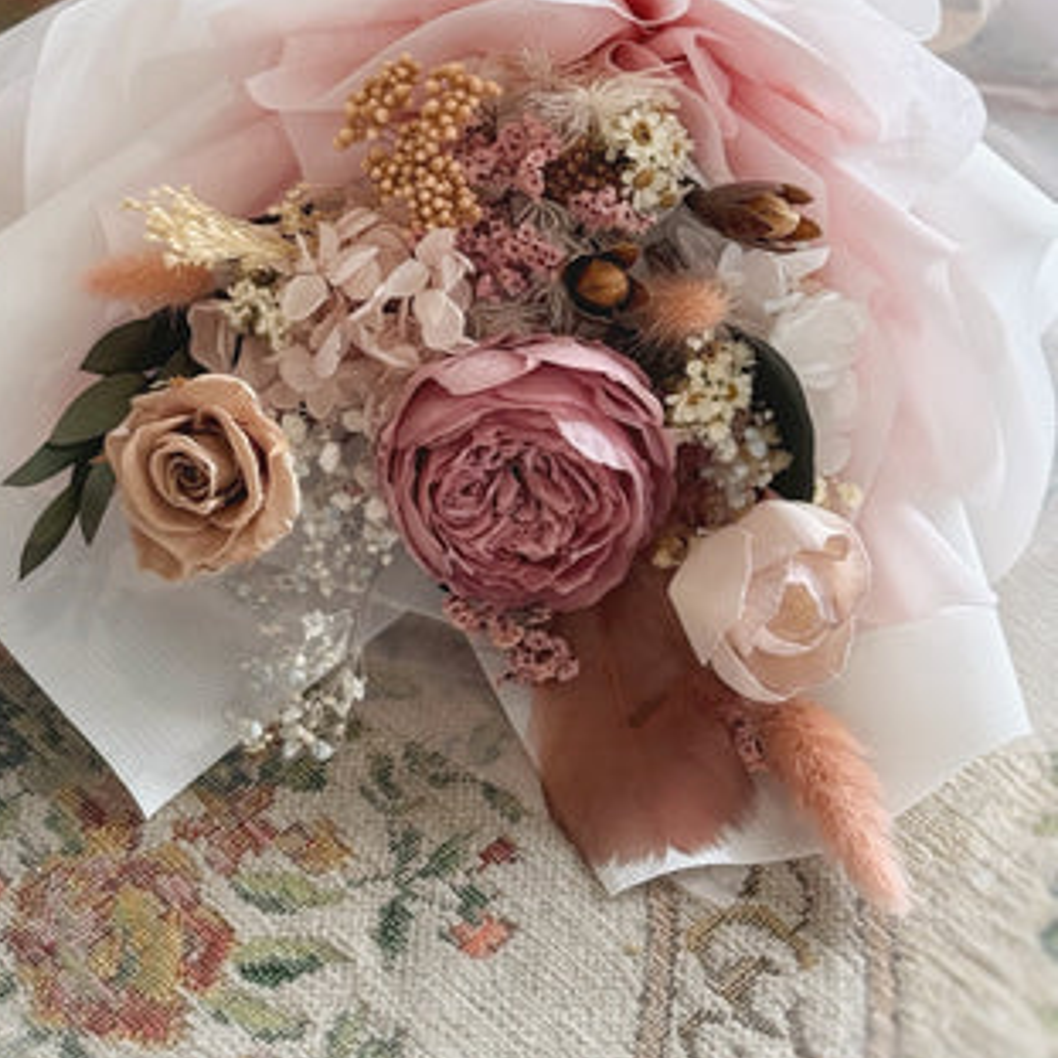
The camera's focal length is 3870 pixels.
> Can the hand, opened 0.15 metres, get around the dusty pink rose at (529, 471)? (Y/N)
Y
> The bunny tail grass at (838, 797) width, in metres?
around 0.016 metres
